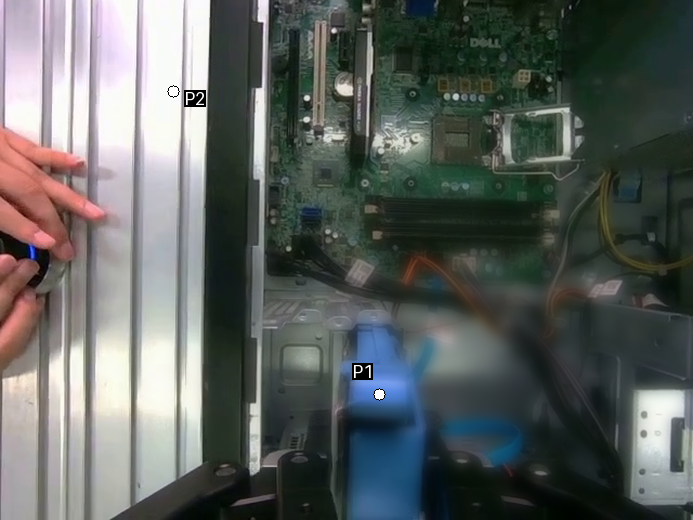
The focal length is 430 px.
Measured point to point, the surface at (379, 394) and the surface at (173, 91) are 13.8 in apart.
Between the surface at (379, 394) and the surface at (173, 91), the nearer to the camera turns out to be the surface at (379, 394).
